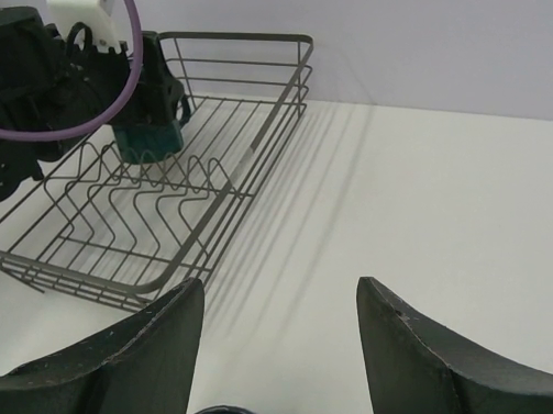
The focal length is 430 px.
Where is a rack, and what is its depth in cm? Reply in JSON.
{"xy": [110, 230], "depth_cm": 50.0}
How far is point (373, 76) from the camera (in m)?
0.593
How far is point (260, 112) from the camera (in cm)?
64.6
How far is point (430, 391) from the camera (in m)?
0.077
